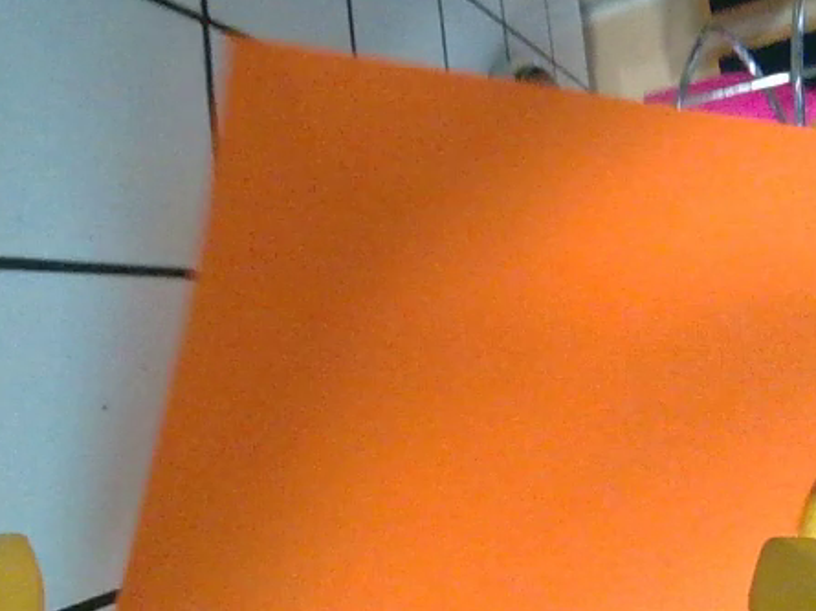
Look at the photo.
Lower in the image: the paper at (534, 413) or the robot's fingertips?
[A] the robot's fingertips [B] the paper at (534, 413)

[A] the robot's fingertips

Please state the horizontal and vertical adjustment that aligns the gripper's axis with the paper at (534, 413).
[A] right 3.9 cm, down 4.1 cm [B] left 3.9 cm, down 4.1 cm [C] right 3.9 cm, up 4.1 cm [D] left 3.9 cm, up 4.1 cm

[A] right 3.9 cm, down 4.1 cm

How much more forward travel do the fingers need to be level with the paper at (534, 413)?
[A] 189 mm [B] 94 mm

[B] 94 mm

